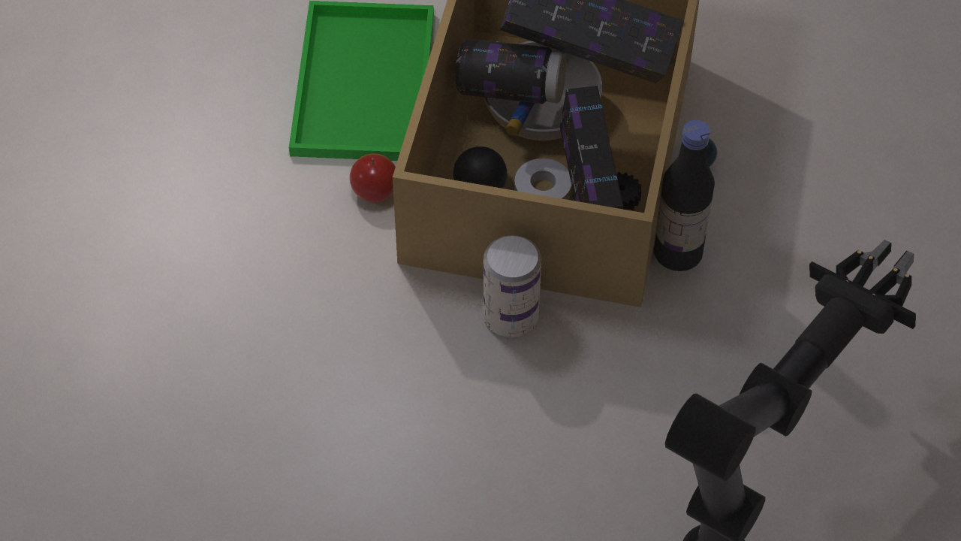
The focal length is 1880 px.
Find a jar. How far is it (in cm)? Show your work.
Position in the image: (510, 71)
Endpoints: (455, 65), (564, 77)
Apparent size = √((564 − 455)² + (77 − 65)²) = 110 px
True size ≈ 13.5 cm
Distance = focal length × true size ÷ apparent size = 1880 × 13.5 ÷ 110 = 230.7 cm
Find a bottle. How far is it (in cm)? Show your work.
Position in the image: (685, 202)
Endpoints: (662, 192), (711, 199)
Apparent size = √((711 − 662)² + (199 − 192)²) = 49 px
True size ≈ 5.8 cm
Distance = focal length × true size ÷ apparent size = 1880 × 5.8 ÷ 49 = 222.5 cm
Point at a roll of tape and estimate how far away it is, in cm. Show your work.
Position in the image: (543, 173)
Endpoints: (516, 172), (570, 181)
Apparent size = √((570 − 516)² + (181 − 172)²) = 55 px
True size ≈ 6.7 cm
Distance = focal length × true size ÷ apparent size = 1880 × 6.7 ÷ 55 = 229.0 cm
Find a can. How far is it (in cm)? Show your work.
Position in the image: (511, 285)
Endpoints: (483, 286), (540, 286)
Apparent size = 540 − 483 = 57 px
True size ≈ 6.4 cm
Distance = focal length × true size ÷ apparent size = 1880 × 6.4 ÷ 57 = 211.1 cm
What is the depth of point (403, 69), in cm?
246.4
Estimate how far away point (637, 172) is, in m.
2.366
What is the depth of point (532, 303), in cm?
218.1
